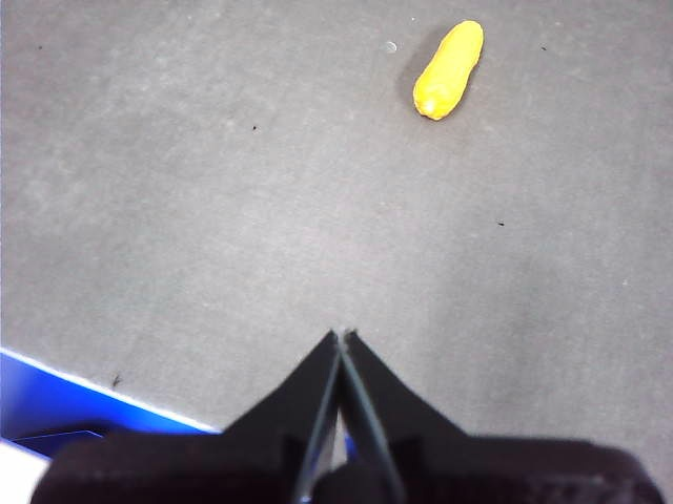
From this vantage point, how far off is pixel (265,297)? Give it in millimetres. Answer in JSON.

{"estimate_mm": 386}

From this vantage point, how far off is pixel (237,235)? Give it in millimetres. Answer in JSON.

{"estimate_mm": 403}

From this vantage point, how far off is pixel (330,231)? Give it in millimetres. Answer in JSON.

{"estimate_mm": 418}

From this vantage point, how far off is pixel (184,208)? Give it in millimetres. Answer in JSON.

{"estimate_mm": 405}

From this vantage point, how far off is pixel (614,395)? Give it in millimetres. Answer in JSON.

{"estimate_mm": 399}

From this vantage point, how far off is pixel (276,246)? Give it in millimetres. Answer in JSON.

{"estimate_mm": 405}

